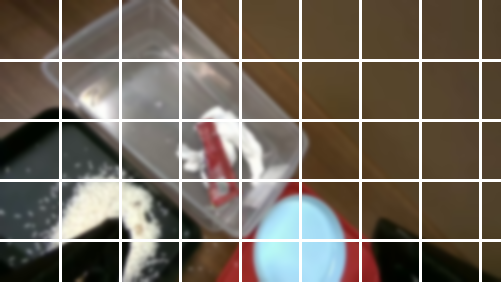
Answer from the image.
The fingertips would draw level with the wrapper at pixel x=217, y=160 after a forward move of 273 millimetres.
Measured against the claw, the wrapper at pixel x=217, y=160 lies left.
